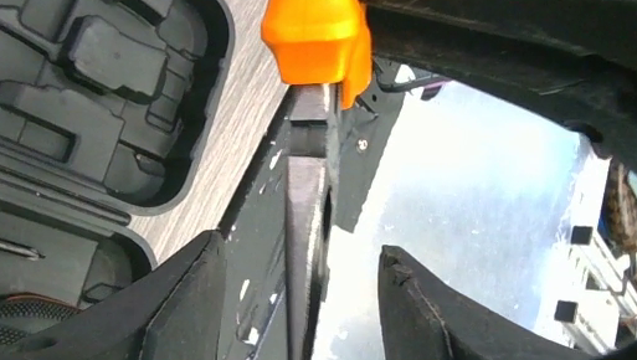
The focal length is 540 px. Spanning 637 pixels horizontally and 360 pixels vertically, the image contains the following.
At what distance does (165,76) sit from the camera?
12.17 inches

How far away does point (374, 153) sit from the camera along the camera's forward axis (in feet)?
1.519

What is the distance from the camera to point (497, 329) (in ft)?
0.270

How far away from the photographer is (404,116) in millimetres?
496

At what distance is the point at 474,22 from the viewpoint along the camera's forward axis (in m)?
0.124

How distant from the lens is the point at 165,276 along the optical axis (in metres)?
0.106

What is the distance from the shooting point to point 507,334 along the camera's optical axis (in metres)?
0.079

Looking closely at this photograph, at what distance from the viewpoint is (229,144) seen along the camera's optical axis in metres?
0.364

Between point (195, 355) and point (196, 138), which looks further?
point (196, 138)

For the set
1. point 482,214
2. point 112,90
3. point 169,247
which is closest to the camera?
point 112,90

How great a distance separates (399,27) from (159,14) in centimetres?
19.9

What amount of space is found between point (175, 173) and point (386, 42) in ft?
0.636

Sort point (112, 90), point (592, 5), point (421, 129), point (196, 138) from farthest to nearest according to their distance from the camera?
point (421, 129) > point (196, 138) > point (112, 90) > point (592, 5)

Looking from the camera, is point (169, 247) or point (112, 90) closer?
point (112, 90)

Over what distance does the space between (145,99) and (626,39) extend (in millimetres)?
255

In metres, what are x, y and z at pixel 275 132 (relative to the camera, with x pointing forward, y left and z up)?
(0.395, 0.032, 0.035)

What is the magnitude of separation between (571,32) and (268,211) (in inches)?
11.54

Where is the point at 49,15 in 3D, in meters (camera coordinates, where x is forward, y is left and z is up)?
(0.277, 0.141, 0.086)

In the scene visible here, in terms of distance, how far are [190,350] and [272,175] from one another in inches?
11.36

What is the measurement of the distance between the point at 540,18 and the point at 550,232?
0.664m

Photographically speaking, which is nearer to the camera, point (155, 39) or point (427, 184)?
point (155, 39)

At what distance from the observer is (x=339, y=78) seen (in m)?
0.115

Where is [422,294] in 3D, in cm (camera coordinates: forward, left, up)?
(9.9, -1.9, -2.1)
